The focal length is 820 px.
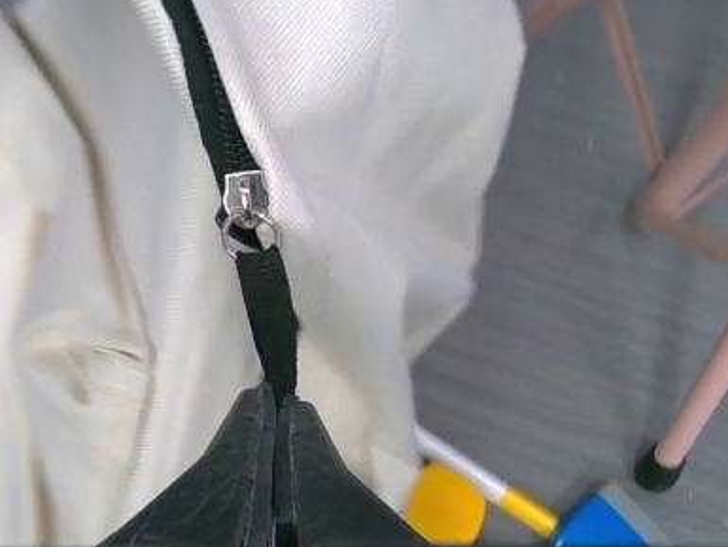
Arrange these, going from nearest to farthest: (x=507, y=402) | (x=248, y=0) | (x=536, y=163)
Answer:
(x=248, y=0)
(x=507, y=402)
(x=536, y=163)

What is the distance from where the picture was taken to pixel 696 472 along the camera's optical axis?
17.10 inches

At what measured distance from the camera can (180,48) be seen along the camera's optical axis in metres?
0.162

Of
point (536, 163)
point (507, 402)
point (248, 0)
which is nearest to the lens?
point (248, 0)

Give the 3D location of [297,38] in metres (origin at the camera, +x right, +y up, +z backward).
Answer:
(-0.015, 0.052, -0.186)

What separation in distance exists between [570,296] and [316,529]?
0.402 metres

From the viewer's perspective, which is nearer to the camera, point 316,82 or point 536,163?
point 316,82

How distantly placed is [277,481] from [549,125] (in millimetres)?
438

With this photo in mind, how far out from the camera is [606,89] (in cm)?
51.8

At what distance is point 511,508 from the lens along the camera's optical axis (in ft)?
1.365

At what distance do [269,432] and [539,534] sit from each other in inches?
13.10

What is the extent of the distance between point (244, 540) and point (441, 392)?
1.212ft

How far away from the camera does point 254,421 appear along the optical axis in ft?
0.412

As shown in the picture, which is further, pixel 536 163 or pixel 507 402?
pixel 536 163

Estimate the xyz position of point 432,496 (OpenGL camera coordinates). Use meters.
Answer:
(0.033, -0.111, -0.403)

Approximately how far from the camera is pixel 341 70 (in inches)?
7.55

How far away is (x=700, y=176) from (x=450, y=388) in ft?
0.529

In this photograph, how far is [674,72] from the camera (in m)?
0.524

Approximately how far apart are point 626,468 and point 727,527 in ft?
0.183

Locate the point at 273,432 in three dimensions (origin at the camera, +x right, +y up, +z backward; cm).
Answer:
(-1.4, -2.4, -12.2)

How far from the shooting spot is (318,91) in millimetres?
189

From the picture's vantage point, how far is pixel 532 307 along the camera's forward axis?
1.523 ft
